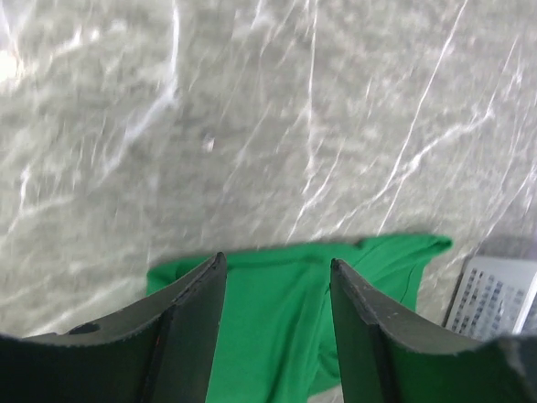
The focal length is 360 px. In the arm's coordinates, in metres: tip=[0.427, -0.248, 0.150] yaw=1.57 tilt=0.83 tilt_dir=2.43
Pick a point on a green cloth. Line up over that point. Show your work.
Green cloth: pixel (275, 359)
Where the gripper would land: (174, 201)
Error right in the picture: about 0.074 m
Error up in the picture: about -0.154 m
Picture right, in the arm's axes = (cos(yaw), sin(yaw)) = (cos(1.57), sin(1.57)) = (0.001, 1.000)
Picture up, in the arm's axes = (-sin(yaw), cos(yaw)) = (-1.000, 0.001)
Move = error right * picture right + error up * picture up = 0.074 * (0.001, 1.000) + (-0.154) * (-1.000, 0.001) = (0.154, 0.074) m
Goal = tip + move = (0.427, -0.248) + (0.154, 0.074) = (0.581, -0.174) m
Distance to move = sqrt(0.154^2 + 0.074^2) = 0.171 m
Lined up before the move (within 0.02 m)? 0.171 >= 0.02, so no
